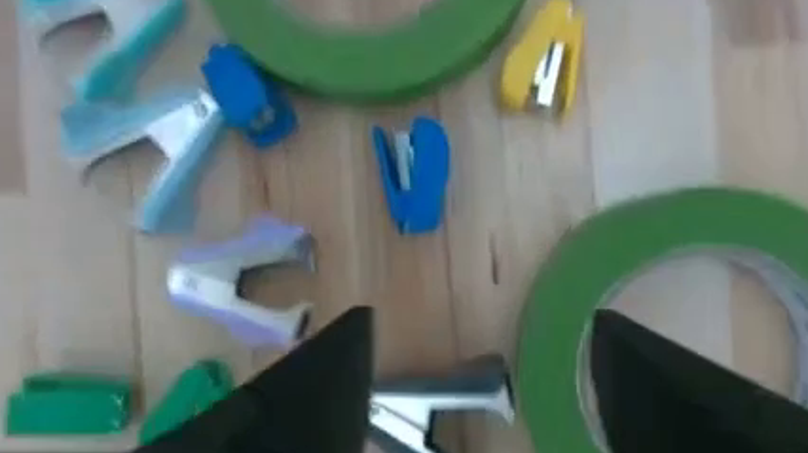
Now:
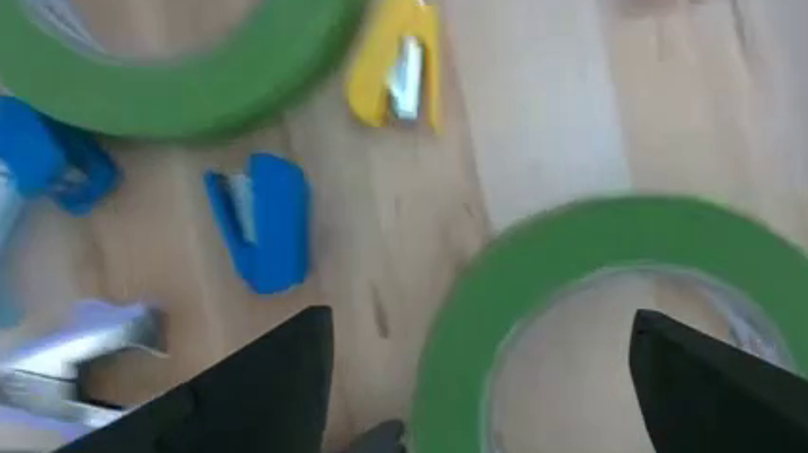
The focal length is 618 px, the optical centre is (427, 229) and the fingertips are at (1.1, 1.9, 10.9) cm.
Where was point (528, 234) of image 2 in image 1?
[627, 212]
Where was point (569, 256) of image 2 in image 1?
[666, 229]
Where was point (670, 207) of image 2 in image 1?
[750, 202]
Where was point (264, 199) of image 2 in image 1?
[421, 156]
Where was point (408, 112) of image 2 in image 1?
[545, 102]
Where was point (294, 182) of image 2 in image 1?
[448, 144]
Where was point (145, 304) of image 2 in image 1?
[303, 228]
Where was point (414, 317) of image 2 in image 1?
[521, 269]
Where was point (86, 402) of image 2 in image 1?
[241, 299]
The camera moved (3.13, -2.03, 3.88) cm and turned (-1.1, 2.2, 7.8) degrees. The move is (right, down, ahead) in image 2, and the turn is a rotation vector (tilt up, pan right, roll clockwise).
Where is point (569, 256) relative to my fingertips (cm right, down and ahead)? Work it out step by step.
Match in image 1: (666, 229)
Lens distortion: small
With the camera's turn undone = (666, 229) rotated by (1.1, -2.2, -7.8) degrees = (636, 187)
Parallax in y = 187 - 256 = -69 px
Pixels from centre = 187 - 229 = -42 px
Depth = (focal length * move down - pixels from centre * move ahead) / parallax = (618 * (-2.03) - (-42) * 3.88) / (-69) = (-1254.54 - (-162.96)) / (-69) = -1091.58 / (-69) = 15.8 cm
Right of the camera = (x - centre x) * depth / focal length = (569 - 427) * 15.8 / 618 = 3.6 cm
Down from the camera = (y - centre y) * depth / focal length = (256 - 229) * 15.8 / 618 = 0.7 cm
Offset = (right, down, depth) - fingertips = (3.6, 0.7, 15.8) - (1.1, 1.9, 10.9) = (2.5, -1.2, 4.9) cm
Is that point where the fingertips would close? no
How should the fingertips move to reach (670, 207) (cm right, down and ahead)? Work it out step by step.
Match in image 1: (750, 202)
Lens distortion: small
With the camera's turn undone = (750, 202) rotated by (1.1, -2.2, -7.8) degrees = (714, 149)
Parallax in y = 149 - 207 = -58 px
Pixels from centre = 149 - 229 = -80 px
Depth = (focal length * move down - pixels from centre * move ahead) / parallax = (618 * (-2.03) - (-80) * 3.88) / (-58) = (-1254.54 - (-310.4)) / (-58) = -944.14 / (-58) = 16.3 cm
Right of the camera = (x - centre x) * depth / focal length = (670 - 427) * 16.3 / 618 = 6.4 cm
Down from the camera = (y - centre y) * depth / focal length = (207 - 229) * 16.3 / 618 = -0.6 cm
Offset = (right, down, depth) - fingertips = (6.4, -0.6, 16.3) - (1.1, 1.9, 10.9) = (5.3, -2.5, 5.4) cm
Is that point where the fingertips would close? no
